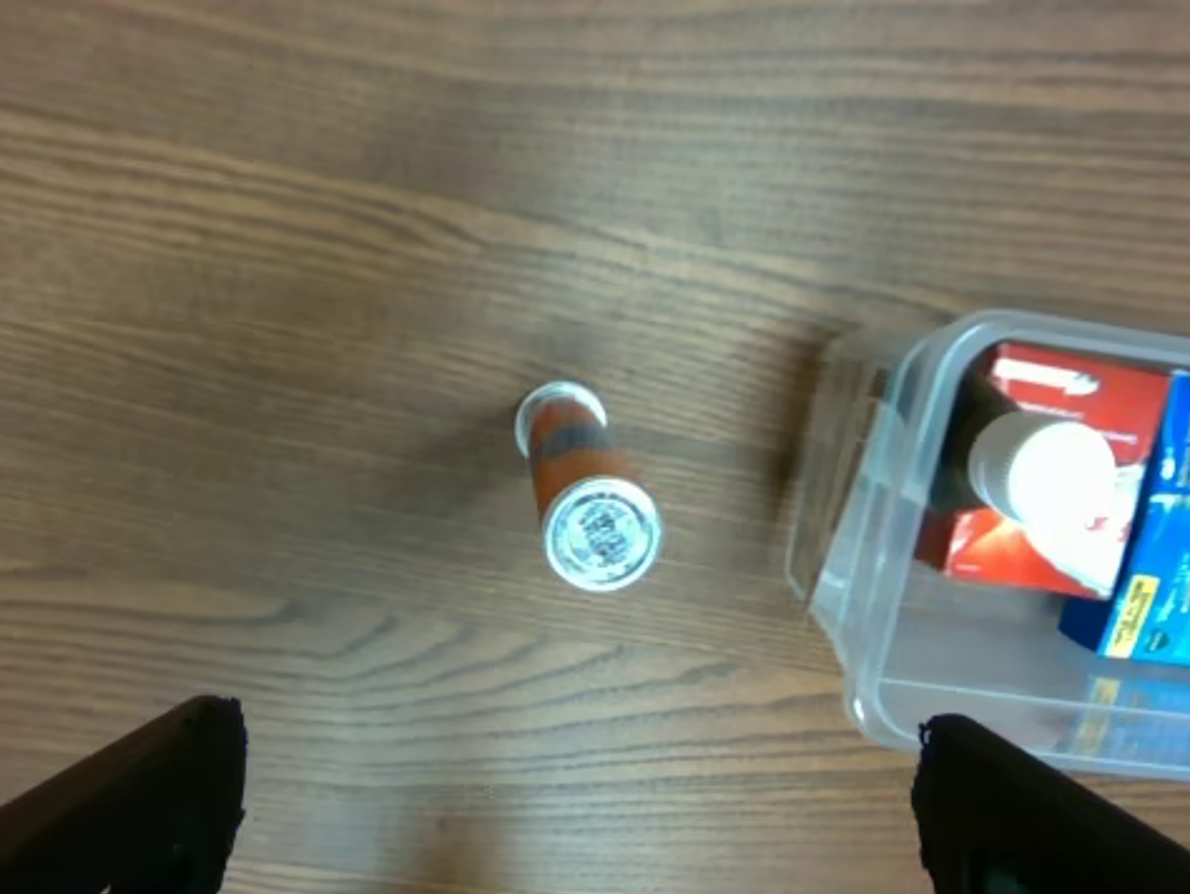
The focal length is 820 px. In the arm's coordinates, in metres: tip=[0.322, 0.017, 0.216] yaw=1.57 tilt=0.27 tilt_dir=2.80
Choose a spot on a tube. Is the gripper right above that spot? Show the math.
Tube: pixel (586, 485)
Where the gripper would land: (536, 527)
Gap right in the picture ≈ 0.011 m
Gap up in the picture ≈ 0.010 m
Picture right, in the arm's axes = (cos(yaw), sin(yaw)) = (cos(1.57), sin(1.57)) = (0.001, 1.000)
Picture up, in the arm's axes = (-sin(yaw), cos(yaw)) = (-1.000, 0.001)
Move = gap right × picture right + gap up × picture up = 0.011 × (0.001, 1.000) + 0.010 × (-1.000, 0.001) = (-0.010, 0.011) m
Goal = tip + move = (0.322, 0.017) + (-0.010, 0.011) = (0.312, 0.028) m
Distance to move = √((-0.010)² + 0.011²) = 0.015 m
Lined up (within 0.02 m)? 0.015 < 0.02, so yes
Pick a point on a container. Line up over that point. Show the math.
Container: pixel (852, 543)
Where the gripper would land: (536, 527)
Gap right in the picture ≈ 0.105 m
Gap up in the picture ≈ -0.027 m
Picture right, in the arm's axes = (cos(yaw), sin(yaw)) = (cos(1.57), sin(1.57)) = (0.001, 1.000)
Picture up, in the arm's axes = (-sin(yaw), cos(yaw)) = (-1.000, 0.001)
Move = gap right × picture right + gap up × picture up = 0.105 × (0.001, 1.000) + (-0.027) × (-1.000, 0.001) = (0.027, 0.105) m
Goal = tip + move = (0.322, 0.017) + (0.027, 0.105) = (0.349, 0.122) m
Distance to move = √(0.027² + 0.105²) = 0.108 m
Already lined up (within 0.02 m)? 0.108 ≥ 0.02, so no
